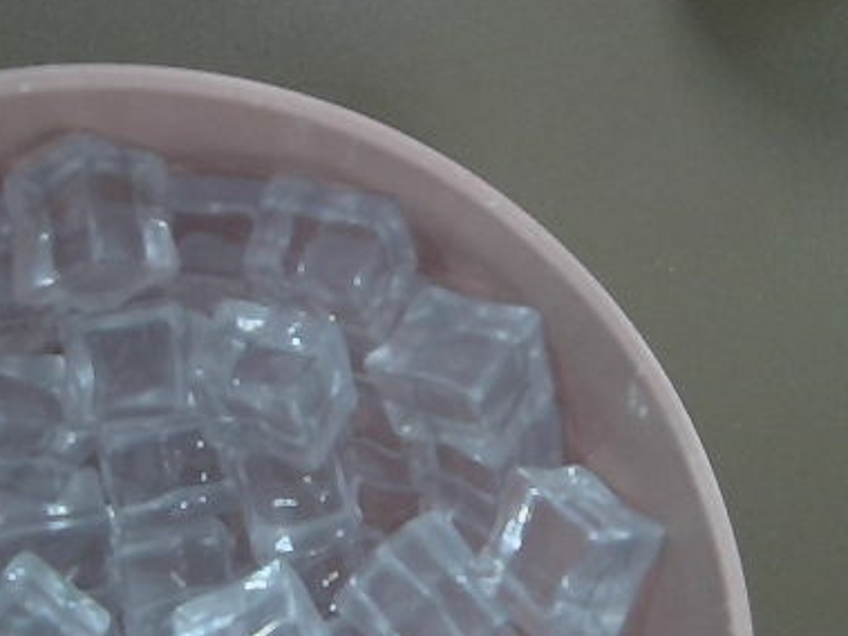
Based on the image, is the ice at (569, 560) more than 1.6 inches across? no
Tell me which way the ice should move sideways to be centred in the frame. left
